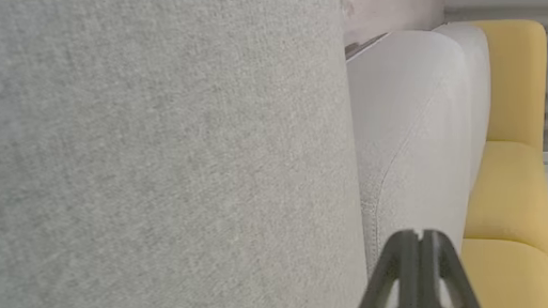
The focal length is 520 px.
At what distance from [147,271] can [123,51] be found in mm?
67

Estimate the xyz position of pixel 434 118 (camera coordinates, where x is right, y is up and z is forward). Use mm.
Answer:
(280, 67, 900)

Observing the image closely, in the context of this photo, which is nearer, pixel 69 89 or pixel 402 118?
pixel 69 89

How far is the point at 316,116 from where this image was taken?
0.318 m

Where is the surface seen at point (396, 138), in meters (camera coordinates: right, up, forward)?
(0.172, 0.024, 0.728)

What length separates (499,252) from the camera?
150.4cm

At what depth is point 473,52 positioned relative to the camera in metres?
1.981

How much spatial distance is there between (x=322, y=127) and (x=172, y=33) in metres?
0.148

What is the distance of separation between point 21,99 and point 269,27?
0.139 m

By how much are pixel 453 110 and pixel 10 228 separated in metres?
1.056

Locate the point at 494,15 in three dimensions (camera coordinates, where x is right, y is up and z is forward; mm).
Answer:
(1407, 919, 3241)

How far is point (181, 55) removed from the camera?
19.6cm

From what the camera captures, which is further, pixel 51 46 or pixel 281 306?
pixel 281 306

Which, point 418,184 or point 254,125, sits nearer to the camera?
point 254,125

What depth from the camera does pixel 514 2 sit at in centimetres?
316.8

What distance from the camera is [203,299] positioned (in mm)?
200

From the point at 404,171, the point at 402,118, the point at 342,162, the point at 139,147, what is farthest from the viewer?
the point at 402,118

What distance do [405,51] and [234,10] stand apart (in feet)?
3.322

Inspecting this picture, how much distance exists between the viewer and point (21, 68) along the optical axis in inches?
5.61

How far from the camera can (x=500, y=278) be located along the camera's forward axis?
136.8 centimetres

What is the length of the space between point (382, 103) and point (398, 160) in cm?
16.8

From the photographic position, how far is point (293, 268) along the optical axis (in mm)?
271

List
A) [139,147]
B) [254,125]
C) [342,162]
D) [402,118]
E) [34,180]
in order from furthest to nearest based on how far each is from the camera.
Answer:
[402,118], [342,162], [254,125], [139,147], [34,180]
